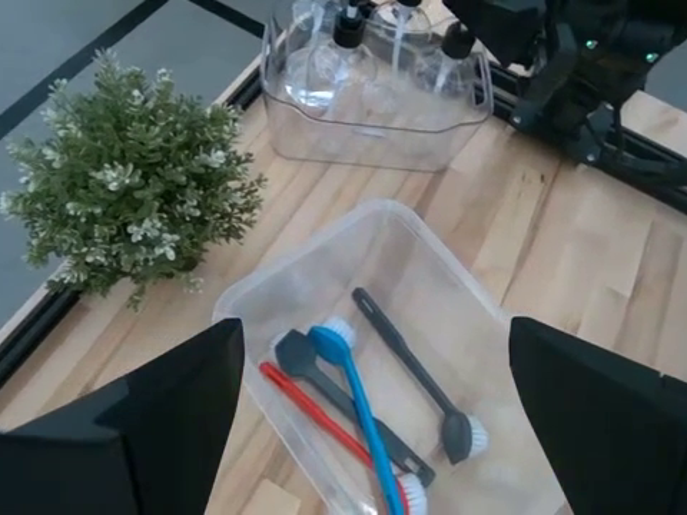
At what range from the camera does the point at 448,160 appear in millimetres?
580

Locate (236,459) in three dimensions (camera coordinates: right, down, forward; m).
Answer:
(-0.099, 0.188, 0.425)

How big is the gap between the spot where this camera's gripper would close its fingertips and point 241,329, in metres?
0.033

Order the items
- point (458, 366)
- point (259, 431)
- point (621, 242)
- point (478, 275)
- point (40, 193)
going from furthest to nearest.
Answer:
point (621, 242), point (478, 275), point (458, 366), point (259, 431), point (40, 193)

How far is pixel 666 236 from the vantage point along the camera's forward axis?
0.603 meters

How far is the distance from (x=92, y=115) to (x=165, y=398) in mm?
320

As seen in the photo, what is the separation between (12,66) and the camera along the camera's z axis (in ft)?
5.245

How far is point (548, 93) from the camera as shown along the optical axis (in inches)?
15.41

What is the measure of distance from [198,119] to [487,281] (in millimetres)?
359

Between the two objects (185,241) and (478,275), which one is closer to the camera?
(185,241)

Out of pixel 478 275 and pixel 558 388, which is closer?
pixel 558 388

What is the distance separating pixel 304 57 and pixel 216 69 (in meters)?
1.372

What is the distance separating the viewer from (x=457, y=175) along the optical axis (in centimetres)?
59.8

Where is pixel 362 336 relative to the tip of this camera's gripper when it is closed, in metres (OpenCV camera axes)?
(0.011, 0.064, 0.381)

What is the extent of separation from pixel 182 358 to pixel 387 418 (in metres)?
0.410

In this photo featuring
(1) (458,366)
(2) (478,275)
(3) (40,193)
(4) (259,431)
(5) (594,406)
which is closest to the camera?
(5) (594,406)

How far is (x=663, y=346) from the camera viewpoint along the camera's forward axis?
53.5 cm

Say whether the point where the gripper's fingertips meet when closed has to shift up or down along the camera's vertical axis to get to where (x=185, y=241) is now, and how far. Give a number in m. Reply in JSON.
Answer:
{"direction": "up", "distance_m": 0.033}

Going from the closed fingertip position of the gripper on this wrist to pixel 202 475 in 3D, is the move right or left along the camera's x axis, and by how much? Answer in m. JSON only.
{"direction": "left", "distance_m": 0.034}

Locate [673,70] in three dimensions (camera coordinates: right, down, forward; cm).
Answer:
(149.5, -84.7, 210.4)

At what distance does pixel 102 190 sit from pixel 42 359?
0.235 m

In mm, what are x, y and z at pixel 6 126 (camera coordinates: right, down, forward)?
(-1107, -430, 1498)

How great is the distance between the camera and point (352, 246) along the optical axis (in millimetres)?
403

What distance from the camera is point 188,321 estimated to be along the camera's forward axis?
472mm

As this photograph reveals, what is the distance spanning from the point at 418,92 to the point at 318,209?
17.2cm

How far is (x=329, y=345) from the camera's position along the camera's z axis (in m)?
0.449

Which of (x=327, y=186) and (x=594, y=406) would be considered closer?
(x=594, y=406)
